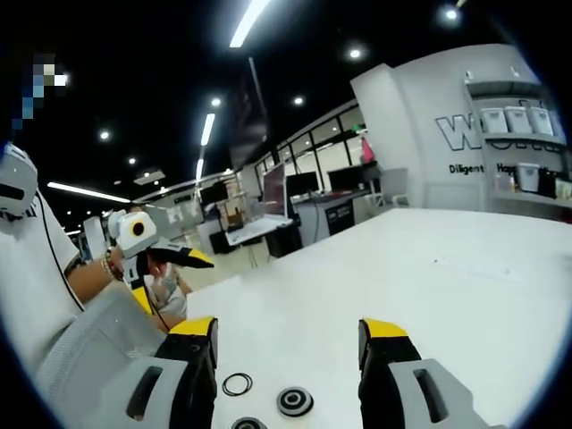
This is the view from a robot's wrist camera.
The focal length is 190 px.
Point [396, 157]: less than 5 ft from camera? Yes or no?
no

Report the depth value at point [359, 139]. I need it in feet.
10.6

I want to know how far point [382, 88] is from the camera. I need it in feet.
5.7

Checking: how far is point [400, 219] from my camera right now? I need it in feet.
2.6

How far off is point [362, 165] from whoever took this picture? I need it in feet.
7.7

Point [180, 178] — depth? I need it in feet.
15.7

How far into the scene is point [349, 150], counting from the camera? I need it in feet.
11.5

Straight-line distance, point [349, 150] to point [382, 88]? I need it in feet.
5.8

